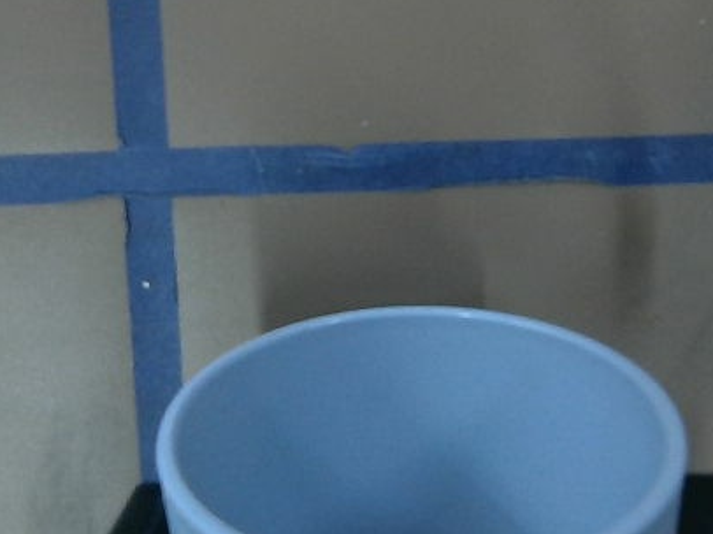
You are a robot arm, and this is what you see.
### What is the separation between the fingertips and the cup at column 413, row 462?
1.6 centimetres.

